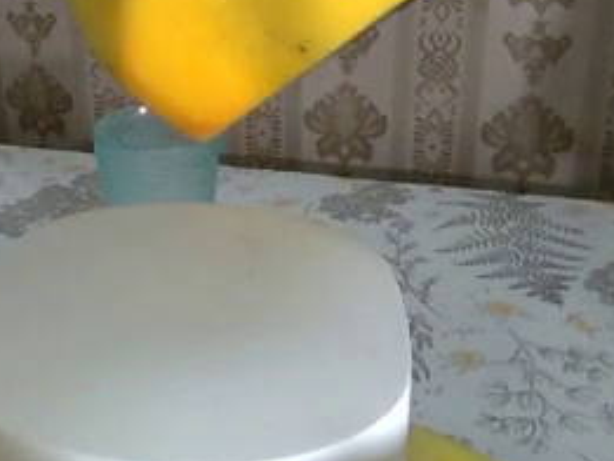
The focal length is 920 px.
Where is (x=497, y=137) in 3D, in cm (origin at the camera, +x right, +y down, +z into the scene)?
(14.7, -7.5, 74.9)

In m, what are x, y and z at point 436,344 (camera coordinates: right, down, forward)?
(0.069, 0.061, 0.527)

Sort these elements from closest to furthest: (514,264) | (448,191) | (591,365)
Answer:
(591,365) < (514,264) < (448,191)

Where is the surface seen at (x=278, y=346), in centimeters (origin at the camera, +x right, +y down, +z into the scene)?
(-0.2, 0.9, 7.2)

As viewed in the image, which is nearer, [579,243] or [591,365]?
[591,365]

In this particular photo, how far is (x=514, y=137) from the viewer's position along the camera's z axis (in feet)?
2.45

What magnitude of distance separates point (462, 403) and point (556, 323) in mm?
100

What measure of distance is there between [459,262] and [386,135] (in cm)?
18.7

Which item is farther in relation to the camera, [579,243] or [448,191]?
[448,191]

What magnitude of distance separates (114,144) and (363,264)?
1.526 feet

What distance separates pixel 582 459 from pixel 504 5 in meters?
0.37

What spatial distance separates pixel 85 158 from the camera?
0.75 meters

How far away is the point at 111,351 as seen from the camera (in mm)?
70

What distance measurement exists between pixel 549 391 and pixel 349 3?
0.40 metres

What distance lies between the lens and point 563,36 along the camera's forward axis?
703mm

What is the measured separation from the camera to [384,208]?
2.229 feet

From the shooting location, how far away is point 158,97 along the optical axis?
0.11m

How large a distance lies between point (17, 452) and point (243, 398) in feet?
0.05

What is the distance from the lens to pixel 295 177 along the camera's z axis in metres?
0.72

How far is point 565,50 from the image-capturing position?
70.9cm

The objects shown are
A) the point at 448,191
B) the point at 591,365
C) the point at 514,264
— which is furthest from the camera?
the point at 448,191

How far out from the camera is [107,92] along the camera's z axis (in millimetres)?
801
